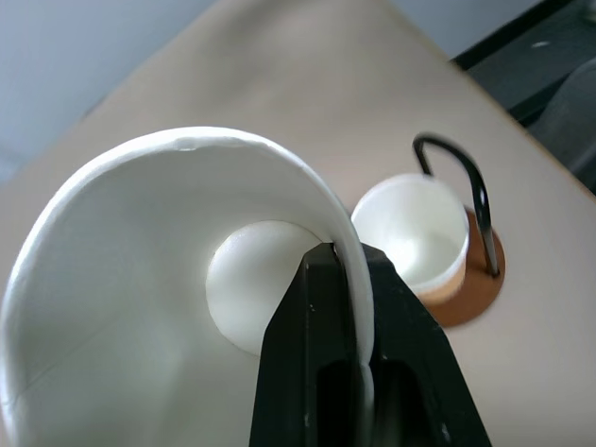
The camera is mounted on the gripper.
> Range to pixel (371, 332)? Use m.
Approx. 0.061 meters.
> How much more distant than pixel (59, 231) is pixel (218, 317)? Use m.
Approx. 0.056 meters.
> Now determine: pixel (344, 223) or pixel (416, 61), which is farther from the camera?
Pixel (416, 61).
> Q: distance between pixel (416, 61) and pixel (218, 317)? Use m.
Approx. 0.350 meters.
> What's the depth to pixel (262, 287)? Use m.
Approx. 0.121 meters.
